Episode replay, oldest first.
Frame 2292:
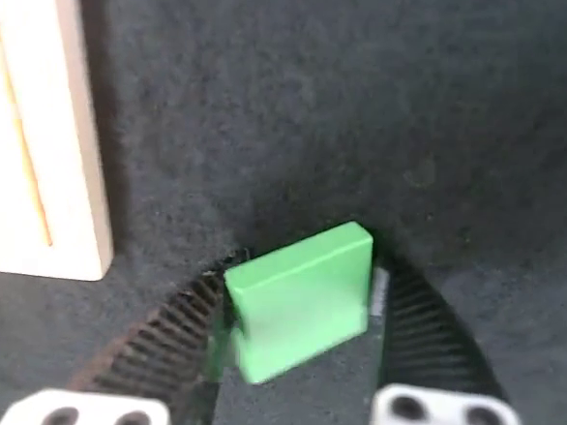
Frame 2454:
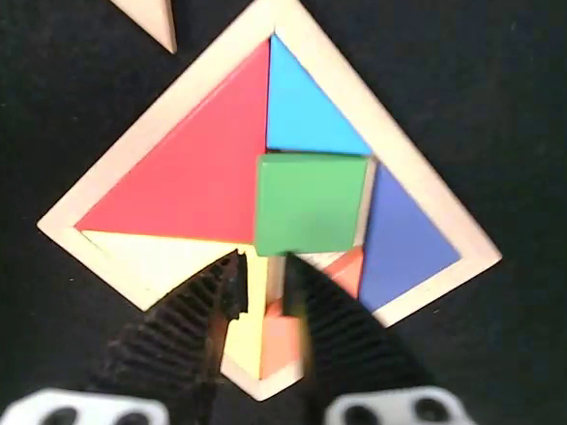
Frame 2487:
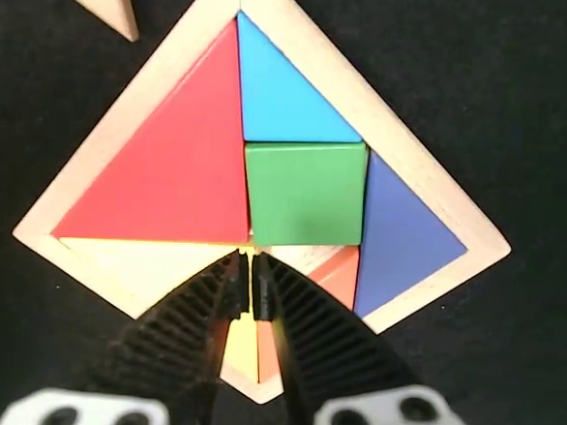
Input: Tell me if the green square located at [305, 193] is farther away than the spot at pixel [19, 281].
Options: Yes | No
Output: No
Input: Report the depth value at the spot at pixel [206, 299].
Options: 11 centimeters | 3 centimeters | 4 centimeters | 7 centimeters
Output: 11 centimeters
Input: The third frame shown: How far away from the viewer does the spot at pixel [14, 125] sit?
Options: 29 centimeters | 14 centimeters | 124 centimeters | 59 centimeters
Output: 14 centimeters
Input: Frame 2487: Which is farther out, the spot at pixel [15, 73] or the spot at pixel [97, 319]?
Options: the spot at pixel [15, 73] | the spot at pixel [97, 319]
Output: the spot at pixel [97, 319]
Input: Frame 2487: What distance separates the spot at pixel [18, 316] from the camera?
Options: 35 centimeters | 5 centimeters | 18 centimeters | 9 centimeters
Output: 18 centimeters
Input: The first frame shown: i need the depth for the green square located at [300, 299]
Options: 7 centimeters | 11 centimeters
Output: 11 centimeters
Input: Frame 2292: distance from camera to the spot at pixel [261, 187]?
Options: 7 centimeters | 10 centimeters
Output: 10 centimeters
